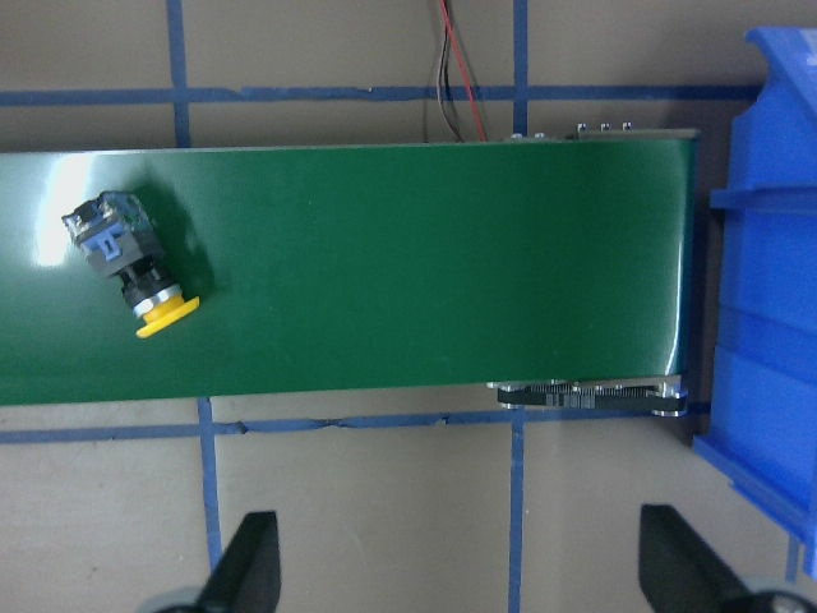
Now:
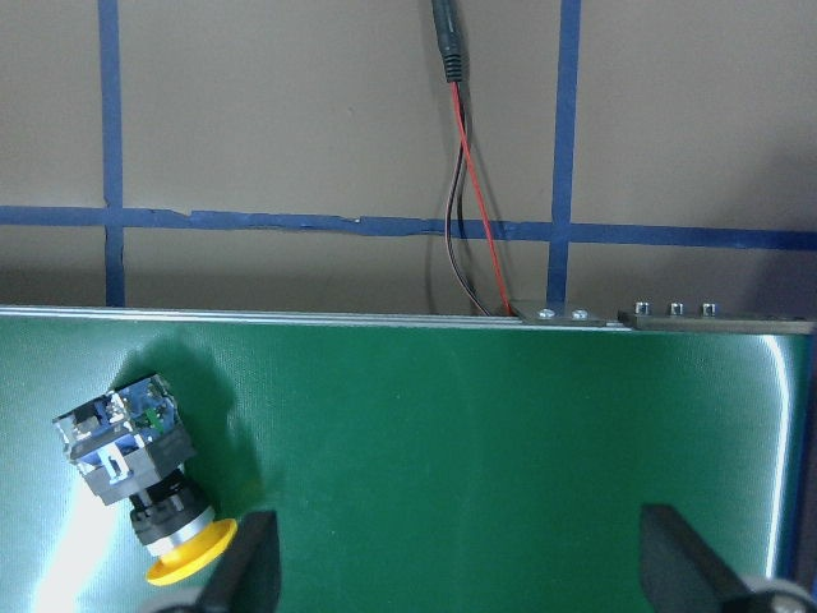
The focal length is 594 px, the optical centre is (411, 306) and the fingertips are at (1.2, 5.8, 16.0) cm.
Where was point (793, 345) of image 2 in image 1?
[683, 148]
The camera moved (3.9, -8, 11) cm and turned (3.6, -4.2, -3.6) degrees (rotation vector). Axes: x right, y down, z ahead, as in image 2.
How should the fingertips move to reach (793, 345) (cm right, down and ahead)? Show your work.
Match in image 1: (683, 148)
Lens distortion: small
With the camera's turn undone = (683, 148) rotated by (-3.6, 4.2, 3.6) degrees = (742, 201)
Disparity in y = 201 − 345 = -144 px
Pixels from centre = 201 − 306 = -105 px
Depth = (focal length × move down − pixels from centre × move ahead) ÷ disparity = (594 × (-8) − (-105) × 11) ÷ (-144) = (-4752 − (-1155)) ÷ (-144) = -3597 ÷ (-144) = 25.0 cm
Right of the camera = (x − centre x) × depth ÷ focal length = (793 − 411) × 25.0 ÷ 594 = 16.1 cm
Down from the camera = (y − centre y) × depth ÷ focal length = (345 − 306) × 25.0 ÷ 594 = 1.6 cm
Offset = (right, down, depth) − fingertips = (16.1, 1.6, 25.0) − (1.2, 5.8, 16.0) = (14.9, -4.2, 9.0) cm
Would closing now pinch that exact spot? no
